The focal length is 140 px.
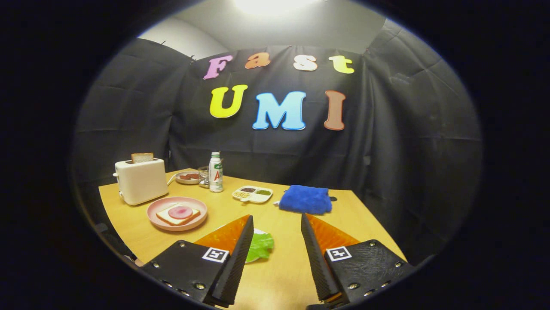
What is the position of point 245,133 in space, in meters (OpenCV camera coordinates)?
(-0.168, -0.157, 0.690)

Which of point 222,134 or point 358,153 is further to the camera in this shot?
point 222,134

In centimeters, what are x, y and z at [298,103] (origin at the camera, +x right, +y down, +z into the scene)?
(9.1, -31.0, 60.7)

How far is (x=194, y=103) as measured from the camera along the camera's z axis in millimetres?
753

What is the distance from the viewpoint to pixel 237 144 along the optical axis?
70.6 cm

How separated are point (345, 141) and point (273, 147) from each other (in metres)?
0.339

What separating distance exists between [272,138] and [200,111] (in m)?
0.539

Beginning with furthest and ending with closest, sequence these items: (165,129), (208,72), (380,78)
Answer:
(165,129), (208,72), (380,78)

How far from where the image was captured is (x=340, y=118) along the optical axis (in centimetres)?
57.7

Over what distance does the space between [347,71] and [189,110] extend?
3.302ft

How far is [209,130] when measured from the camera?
0.749 metres

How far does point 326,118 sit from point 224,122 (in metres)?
0.532

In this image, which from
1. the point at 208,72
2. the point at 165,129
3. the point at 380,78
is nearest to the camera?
the point at 380,78

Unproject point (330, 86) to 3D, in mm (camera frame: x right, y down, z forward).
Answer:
(245, -401, 549)

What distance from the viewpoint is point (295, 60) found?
1.720ft

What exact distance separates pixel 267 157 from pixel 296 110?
29.3 centimetres

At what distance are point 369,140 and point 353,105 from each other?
207 millimetres

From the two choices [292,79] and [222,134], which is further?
[222,134]

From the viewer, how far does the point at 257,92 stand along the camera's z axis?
645 mm

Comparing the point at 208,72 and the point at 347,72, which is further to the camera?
the point at 208,72

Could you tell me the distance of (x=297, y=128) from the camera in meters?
0.621

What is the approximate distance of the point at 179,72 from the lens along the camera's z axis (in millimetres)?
620

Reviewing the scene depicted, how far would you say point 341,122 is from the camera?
1.899 ft
